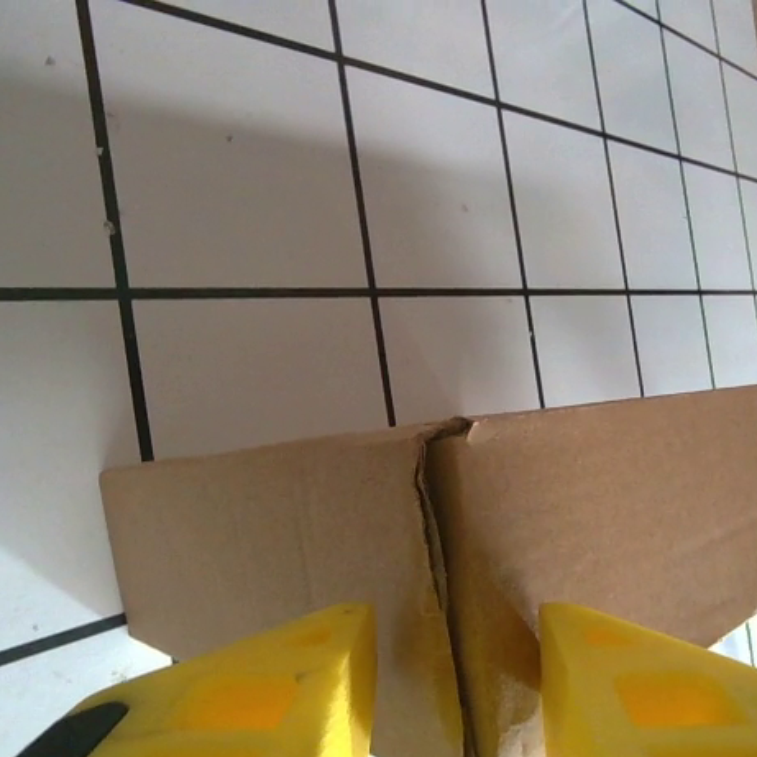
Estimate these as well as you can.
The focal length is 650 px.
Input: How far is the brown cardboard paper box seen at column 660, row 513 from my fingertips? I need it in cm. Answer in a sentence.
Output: The gap between the jaw tips and the brown cardboard paper box seen at column 660, row 513 is about 5.4 centimetres.
